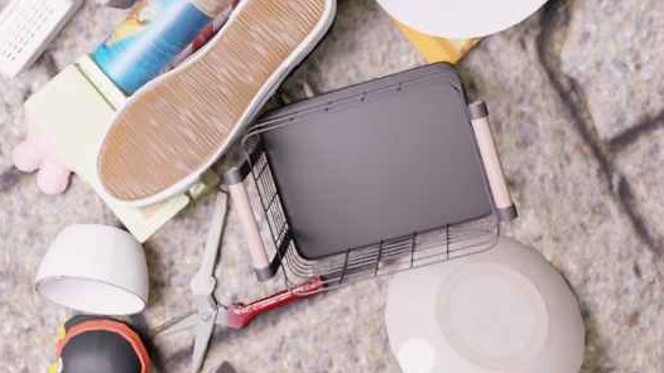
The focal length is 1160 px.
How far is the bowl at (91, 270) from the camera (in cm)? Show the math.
Edge pixels: (35, 276), (148, 275)
Physical span ~ 11.6 cm
Apparent span = sqrt((148 - 35)**2 + (276 - 275)**2) = 113 px
Distance = focal length * physical span / apparent span = 1160 * 11.6 / 113 = 119.1 cm
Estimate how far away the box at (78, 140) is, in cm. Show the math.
Edge pixels: (54, 76), (181, 210)
Physical span ~ 18.6 cm
Apparent span = sqrt((181 - 54)**2 + (210 - 76)**2) = 185 px
Distance = focal length * physical span / apparent span = 1160 * 18.6 / 185 = 116.6 cm
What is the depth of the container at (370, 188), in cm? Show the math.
Edge pixels: (240, 219), (496, 149)
Physical span ~ 25.0 cm
Apparent span = sqrt((496 - 240)**2 + (219 - 149)**2) = 265 px
Distance = focal length * physical span / apparent span = 1160 * 25.0 / 265 = 109.4 cm
